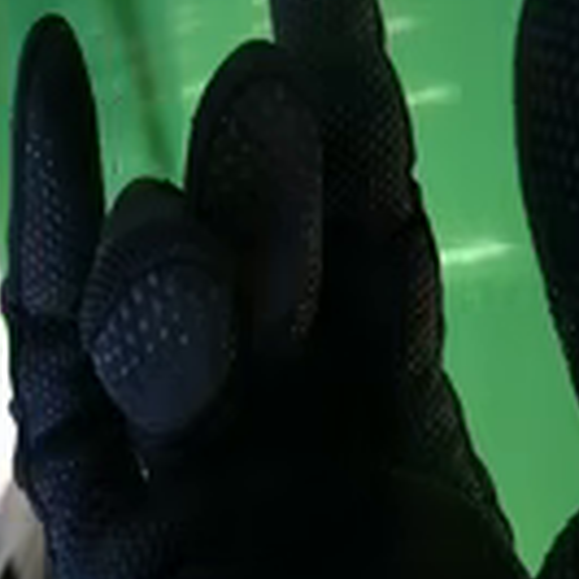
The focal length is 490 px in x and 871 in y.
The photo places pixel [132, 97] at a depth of 33.9 in.
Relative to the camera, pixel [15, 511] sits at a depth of 134.6 in.
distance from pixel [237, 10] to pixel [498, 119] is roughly 16.8 in
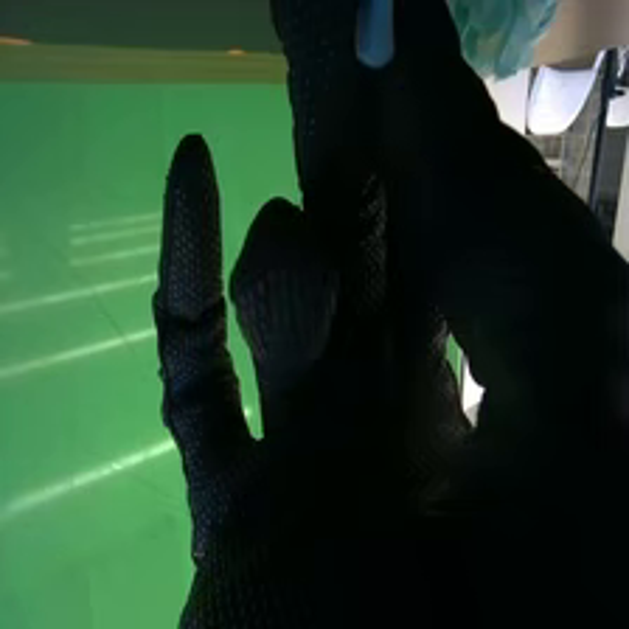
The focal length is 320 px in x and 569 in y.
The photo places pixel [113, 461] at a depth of 28.6 in.
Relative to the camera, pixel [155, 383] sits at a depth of 29.1 in.
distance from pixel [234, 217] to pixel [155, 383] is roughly 11.3 in
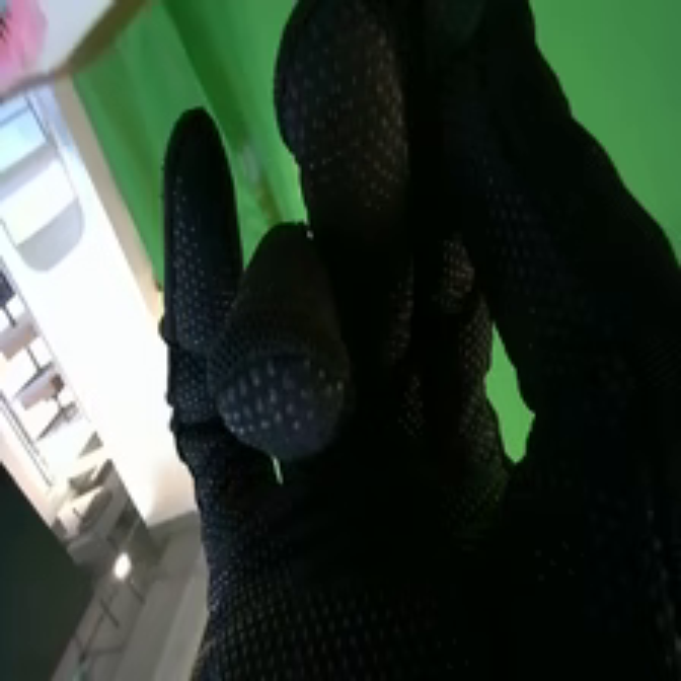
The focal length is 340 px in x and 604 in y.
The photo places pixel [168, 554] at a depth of 152.9 in.
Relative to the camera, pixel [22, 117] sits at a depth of 104.7 in.
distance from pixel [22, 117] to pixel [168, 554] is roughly 106.5 in
